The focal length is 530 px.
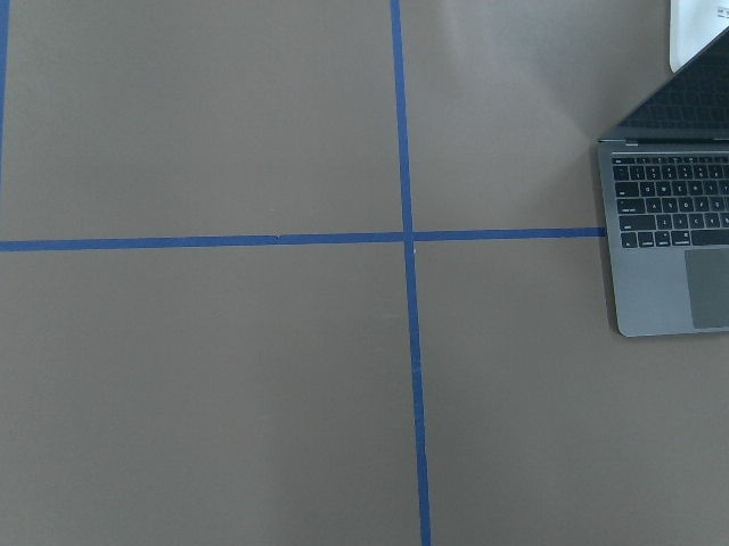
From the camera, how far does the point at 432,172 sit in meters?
0.559

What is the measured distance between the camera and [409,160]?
558 mm

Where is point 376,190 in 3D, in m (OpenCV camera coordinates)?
(0.012, -0.088, 0.551)

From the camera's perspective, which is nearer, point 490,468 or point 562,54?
point 490,468

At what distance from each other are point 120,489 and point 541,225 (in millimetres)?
492

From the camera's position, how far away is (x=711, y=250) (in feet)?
1.891

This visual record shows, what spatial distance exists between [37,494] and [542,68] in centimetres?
66.8

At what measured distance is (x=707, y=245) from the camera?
0.577m

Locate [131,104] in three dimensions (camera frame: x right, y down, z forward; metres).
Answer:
(-0.236, -0.173, 0.534)

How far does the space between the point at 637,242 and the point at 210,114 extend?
470mm

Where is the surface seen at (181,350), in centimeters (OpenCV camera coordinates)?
(-17.6, 7.3, 51.1)

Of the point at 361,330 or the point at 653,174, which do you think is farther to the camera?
the point at 653,174

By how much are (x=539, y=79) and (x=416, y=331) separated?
1.027 feet

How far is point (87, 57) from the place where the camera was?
53.5 centimetres

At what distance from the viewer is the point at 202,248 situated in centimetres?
52.4

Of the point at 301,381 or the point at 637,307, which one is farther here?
the point at 637,307

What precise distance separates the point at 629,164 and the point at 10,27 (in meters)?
0.663

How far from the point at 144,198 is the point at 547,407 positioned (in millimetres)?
458

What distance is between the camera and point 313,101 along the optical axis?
55.5cm

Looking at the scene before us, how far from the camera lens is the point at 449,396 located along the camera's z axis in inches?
20.95

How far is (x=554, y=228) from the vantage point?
566 mm
